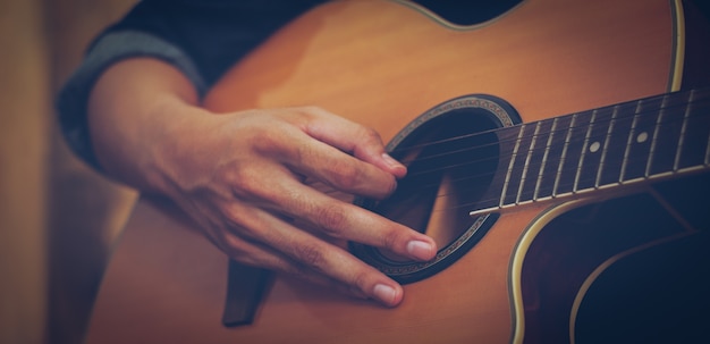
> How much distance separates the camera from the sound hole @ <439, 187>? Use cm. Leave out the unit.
50.7
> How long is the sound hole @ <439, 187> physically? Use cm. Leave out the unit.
11.0
